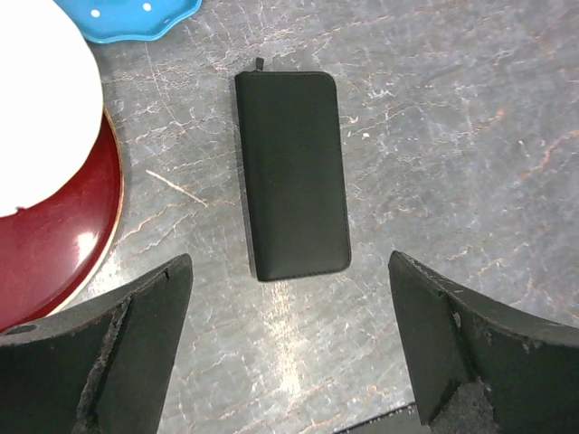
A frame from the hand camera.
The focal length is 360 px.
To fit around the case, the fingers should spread 11 cm.
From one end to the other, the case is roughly 22 cm.
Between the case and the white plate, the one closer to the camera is the white plate.
